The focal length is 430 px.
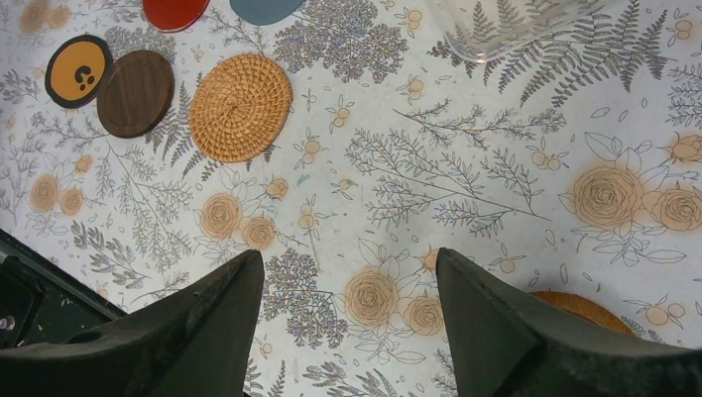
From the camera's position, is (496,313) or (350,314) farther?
(350,314)

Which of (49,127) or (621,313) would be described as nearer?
(621,313)

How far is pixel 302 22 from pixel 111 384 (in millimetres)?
365

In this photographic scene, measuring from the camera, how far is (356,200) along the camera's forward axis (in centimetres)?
32.8

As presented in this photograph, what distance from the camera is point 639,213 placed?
0.880ft

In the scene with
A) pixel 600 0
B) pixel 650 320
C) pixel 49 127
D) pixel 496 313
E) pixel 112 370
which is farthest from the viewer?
pixel 49 127

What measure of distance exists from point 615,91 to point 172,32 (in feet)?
1.270

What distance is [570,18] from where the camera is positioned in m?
0.305

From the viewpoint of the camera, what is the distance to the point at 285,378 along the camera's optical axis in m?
0.319

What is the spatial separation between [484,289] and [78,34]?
527mm

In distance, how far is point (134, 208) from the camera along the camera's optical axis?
394 millimetres

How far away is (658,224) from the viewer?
0.263m

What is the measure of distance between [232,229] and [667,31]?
0.346 m

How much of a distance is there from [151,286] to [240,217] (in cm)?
10.4

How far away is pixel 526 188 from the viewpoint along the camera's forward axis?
11.48 inches

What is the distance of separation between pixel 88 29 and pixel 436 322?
465 millimetres

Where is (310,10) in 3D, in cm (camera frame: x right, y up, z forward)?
(-3.5, 16.4, 37.5)

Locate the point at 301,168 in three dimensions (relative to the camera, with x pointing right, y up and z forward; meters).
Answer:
(-0.040, 0.024, 0.348)

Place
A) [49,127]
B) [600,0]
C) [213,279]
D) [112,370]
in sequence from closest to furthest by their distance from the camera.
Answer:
1. [112,370]
2. [213,279]
3. [600,0]
4. [49,127]

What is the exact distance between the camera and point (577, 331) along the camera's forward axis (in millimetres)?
77

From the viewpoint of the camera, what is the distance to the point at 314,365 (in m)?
0.313

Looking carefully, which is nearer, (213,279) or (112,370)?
(112,370)

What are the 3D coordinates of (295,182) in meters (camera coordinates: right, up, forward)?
(-0.044, 0.013, 0.347)
